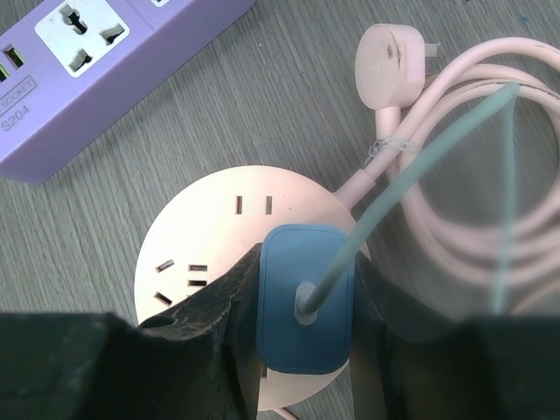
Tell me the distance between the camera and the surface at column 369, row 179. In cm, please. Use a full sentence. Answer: The depth of the surface at column 369, row 179 is 16.7 centimeters.
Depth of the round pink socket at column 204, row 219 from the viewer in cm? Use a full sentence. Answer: The round pink socket at column 204, row 219 appears at a camera distance of 16.3 centimeters.
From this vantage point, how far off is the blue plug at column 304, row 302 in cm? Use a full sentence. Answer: The camera is separated from the blue plug at column 304, row 302 by 10.5 centimeters.
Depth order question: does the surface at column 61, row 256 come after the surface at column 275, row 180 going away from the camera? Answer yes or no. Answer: Yes.
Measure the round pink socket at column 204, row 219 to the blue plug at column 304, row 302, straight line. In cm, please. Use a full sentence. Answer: As the crow flies, the round pink socket at column 204, row 219 to the blue plug at column 304, row 302 is 7.3 centimeters.
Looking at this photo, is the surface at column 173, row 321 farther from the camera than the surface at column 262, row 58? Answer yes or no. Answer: No.
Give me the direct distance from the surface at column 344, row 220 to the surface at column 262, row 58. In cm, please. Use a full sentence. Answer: The distance separating the surface at column 344, row 220 and the surface at column 262, row 58 is roughly 10.1 centimeters.
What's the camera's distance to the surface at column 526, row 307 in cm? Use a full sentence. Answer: The surface at column 526, row 307 lies at roughly 16.6 centimeters from the camera.
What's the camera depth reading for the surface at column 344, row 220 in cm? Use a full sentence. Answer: The range from the camera to the surface at column 344, row 220 is 15.5 centimeters.
